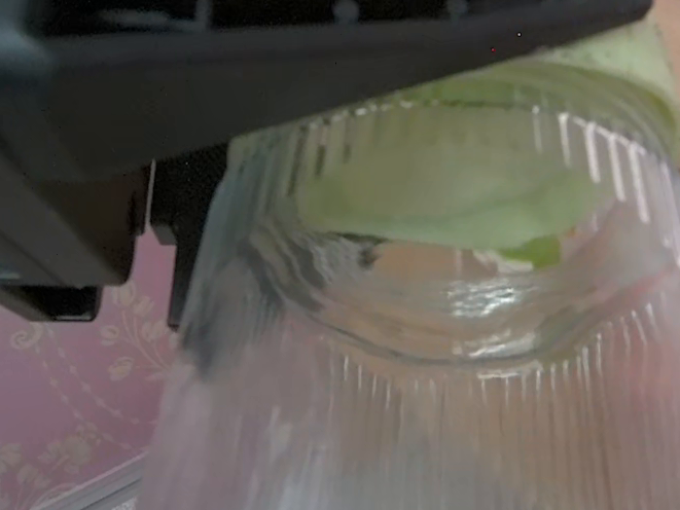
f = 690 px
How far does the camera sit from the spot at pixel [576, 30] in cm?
Roughly 8.4cm from the viewpoint.

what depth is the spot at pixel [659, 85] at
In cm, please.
9.4cm, roughly.

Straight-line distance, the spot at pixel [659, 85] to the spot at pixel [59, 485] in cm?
Approximately 72.7cm.

